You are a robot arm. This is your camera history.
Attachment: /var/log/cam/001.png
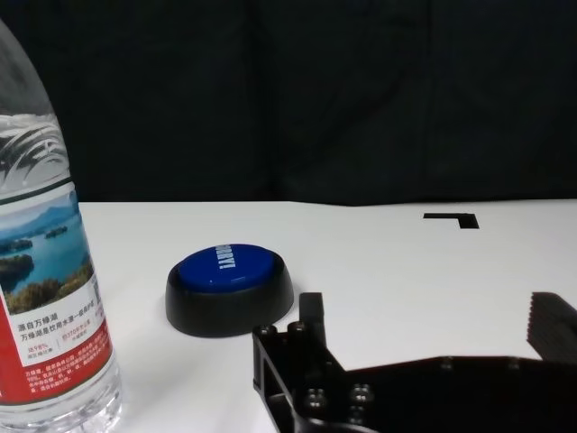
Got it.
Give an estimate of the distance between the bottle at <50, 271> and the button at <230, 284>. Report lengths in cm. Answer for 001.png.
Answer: About 13.0 centimeters apart.
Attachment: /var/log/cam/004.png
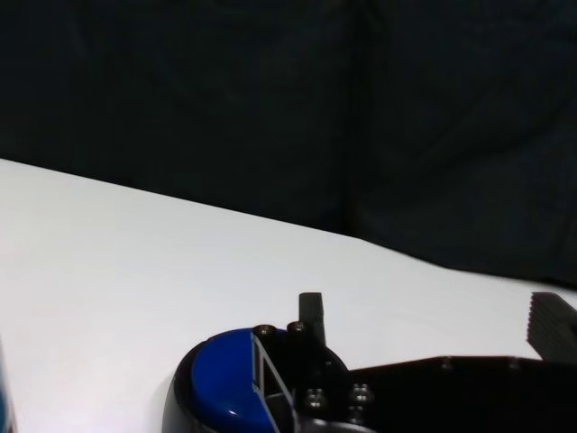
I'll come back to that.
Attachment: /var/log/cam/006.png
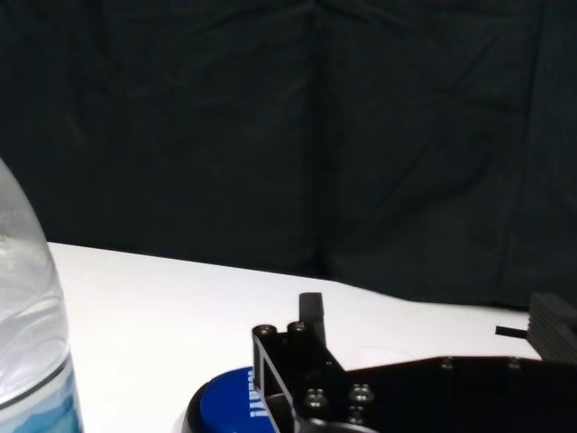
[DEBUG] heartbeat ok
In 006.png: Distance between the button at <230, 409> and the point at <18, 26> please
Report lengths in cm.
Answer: That's roughly 43.0 centimeters.
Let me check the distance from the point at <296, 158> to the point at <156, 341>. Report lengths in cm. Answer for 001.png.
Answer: approx 29.0 centimeters
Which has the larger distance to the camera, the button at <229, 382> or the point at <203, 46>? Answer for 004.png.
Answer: I'd go with the point at <203, 46>.
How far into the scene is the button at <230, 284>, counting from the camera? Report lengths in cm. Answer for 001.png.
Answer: That's 33.9 centimeters.
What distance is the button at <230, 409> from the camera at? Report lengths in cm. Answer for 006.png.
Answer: Somewhere near 29.1 centimeters.
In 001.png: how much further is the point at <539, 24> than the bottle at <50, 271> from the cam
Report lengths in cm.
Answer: Around 25.0 centimeters, I think.
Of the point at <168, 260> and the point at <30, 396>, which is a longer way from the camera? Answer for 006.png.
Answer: The point at <168, 260> is further away.
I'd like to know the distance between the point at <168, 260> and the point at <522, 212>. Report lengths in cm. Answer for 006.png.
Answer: The distance is about 34.9 centimeters.
